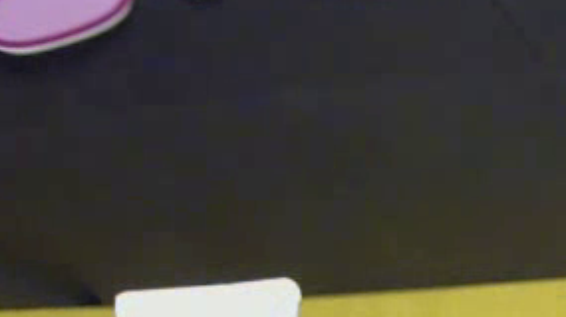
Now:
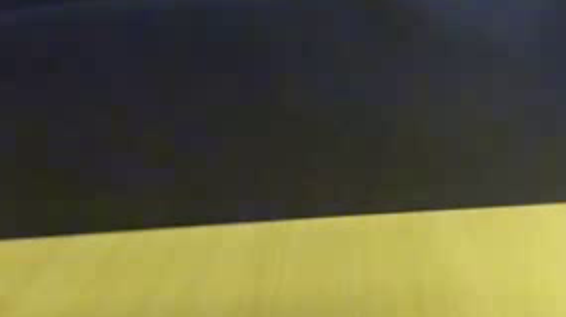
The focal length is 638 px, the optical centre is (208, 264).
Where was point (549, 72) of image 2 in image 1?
out of view
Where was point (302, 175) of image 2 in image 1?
[467, 251]
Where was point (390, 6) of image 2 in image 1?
out of view
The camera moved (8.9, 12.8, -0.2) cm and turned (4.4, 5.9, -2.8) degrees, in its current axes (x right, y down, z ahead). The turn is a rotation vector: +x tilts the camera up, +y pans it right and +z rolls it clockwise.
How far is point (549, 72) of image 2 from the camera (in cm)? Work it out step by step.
Match in image 1: out of view, so can't triangulate
Depth ≈ 44.1 cm
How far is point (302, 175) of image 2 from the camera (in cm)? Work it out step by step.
Match in image 1: (467, 251)
Lens distortion: too large to triangulate
Depth ≈ 55.5 cm
